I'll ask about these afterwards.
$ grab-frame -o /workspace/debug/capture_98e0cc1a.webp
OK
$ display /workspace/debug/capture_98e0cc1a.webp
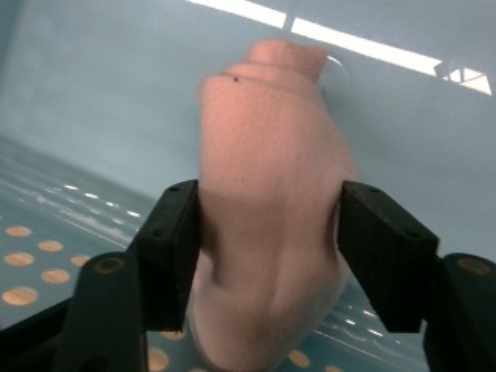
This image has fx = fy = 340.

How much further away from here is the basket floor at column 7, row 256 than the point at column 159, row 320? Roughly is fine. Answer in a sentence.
Seen from the camera, the basket floor at column 7, row 256 lies further off than the point at column 159, row 320 by about 46 millimeters.
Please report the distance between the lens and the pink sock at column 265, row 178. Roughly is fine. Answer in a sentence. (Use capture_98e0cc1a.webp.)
The depth of the pink sock at column 265, row 178 is 78 millimeters.
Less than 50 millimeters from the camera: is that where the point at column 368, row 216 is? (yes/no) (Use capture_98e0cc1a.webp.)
no
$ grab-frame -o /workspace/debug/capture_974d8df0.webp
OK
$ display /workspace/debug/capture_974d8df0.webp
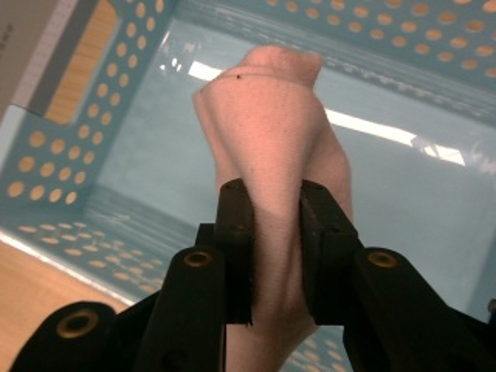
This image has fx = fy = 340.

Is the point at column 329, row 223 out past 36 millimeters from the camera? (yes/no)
yes
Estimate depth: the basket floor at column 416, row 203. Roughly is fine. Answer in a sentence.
The range from the camera to the basket floor at column 416, row 203 is 228 millimeters.
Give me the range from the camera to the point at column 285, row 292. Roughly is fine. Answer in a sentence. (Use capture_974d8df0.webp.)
Measured from the camera, the point at column 285, row 292 is 90 millimeters away.
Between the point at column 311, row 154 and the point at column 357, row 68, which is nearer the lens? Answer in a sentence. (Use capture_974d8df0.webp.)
Looking at the point at column 357, row 68 and the point at column 311, row 154, the camera sits closer to the point at column 311, row 154.
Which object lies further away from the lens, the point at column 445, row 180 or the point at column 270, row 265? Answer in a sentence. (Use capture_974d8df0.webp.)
When the point at column 445, row 180 and the point at column 270, row 265 are compared by camera distance, the farther is the point at column 445, row 180.
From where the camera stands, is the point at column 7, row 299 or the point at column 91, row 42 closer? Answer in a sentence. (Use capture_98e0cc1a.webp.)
In the comparison between the point at column 7, row 299 and the point at column 91, row 42, the closer to the camera is the point at column 7, row 299.
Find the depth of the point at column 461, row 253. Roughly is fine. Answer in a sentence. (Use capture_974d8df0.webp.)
The estimated depth of the point at column 461, row 253 from the camera is 222 millimeters.
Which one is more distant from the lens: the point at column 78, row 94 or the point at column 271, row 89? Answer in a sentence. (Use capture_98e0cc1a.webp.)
From the camera's viewpoint, the farther of the point at column 78, row 94 and the point at column 271, row 89 is the point at column 78, row 94.
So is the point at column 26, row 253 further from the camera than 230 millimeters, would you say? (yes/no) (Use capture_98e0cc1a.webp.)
no
